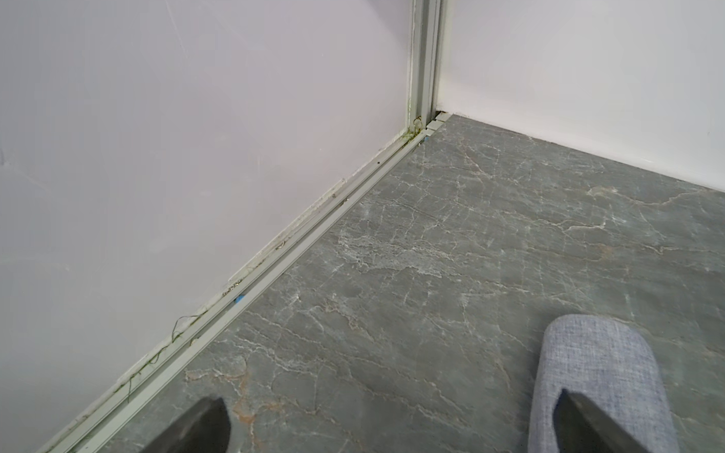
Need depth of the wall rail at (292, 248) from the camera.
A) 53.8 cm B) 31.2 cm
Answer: B
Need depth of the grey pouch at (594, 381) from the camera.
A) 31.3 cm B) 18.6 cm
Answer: B
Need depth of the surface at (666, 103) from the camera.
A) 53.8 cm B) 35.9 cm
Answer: B
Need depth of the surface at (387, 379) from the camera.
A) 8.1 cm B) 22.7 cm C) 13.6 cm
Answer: B
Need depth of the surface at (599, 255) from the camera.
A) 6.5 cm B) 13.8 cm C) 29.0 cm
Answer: C
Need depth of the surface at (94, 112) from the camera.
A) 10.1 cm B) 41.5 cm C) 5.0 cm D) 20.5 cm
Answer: D
